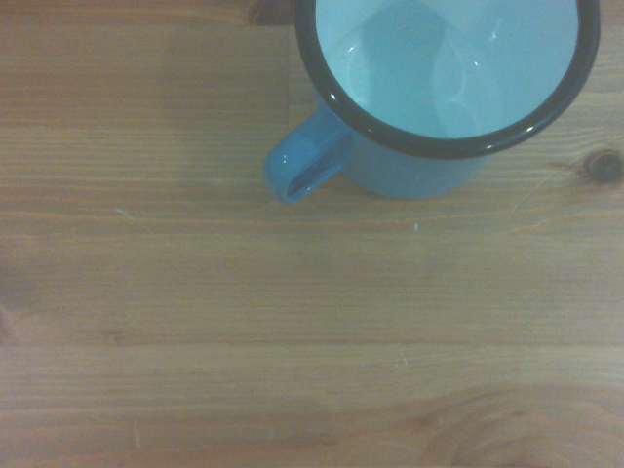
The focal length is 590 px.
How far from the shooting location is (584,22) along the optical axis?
0.172 meters

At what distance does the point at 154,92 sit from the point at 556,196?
17.6 cm

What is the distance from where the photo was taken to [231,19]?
26.3cm

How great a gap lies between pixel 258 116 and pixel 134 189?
0.061 meters

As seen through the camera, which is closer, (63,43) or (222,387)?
(222,387)

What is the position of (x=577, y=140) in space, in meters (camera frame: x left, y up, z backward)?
(-0.114, 0.043, -0.253)

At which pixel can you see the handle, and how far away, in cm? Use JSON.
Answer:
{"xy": [304, 161], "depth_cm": 18.2}

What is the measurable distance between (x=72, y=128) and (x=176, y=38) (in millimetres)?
59

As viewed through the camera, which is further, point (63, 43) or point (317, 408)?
point (63, 43)

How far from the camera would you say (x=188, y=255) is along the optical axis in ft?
0.802

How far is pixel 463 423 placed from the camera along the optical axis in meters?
0.235

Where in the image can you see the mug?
(439, 107)

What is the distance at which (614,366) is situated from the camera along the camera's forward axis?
23.8cm

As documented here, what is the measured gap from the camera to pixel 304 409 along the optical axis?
236 millimetres

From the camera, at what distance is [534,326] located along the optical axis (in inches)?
9.46

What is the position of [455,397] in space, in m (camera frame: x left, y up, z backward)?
(-0.058, -0.062, -0.236)

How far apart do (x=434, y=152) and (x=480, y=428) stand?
0.124 m

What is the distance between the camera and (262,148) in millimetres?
252
